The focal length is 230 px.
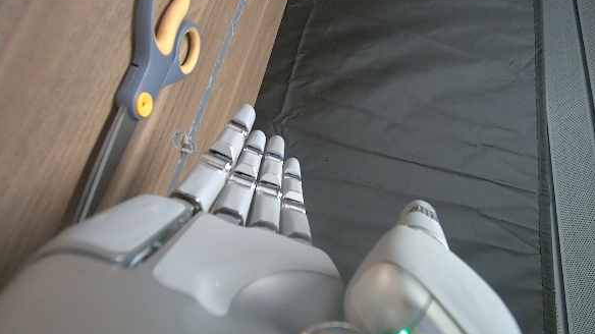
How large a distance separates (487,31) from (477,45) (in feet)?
0.222

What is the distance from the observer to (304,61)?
0.641 meters

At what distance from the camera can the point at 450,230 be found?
57.2 cm

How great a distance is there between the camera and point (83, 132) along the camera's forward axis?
0.440 feet

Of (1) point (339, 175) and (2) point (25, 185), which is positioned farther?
(1) point (339, 175)

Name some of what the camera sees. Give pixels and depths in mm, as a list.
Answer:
- scissors (142, 98): 158 mm

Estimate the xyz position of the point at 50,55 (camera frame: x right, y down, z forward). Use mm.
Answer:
(-120, -50, 109)

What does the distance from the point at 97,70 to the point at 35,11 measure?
0.119 ft

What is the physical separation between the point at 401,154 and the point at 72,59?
630 mm

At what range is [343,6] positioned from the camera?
0.704 meters

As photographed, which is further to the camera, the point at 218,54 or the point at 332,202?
the point at 332,202

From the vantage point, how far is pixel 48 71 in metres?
0.110

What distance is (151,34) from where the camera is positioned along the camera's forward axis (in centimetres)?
15.8

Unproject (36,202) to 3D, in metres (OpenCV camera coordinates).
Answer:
(-0.138, 0.017, 0.116)

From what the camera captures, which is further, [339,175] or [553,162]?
[553,162]

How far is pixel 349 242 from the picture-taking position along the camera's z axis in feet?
1.748

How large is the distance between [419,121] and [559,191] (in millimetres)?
423

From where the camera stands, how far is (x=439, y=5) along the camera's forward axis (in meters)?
0.746
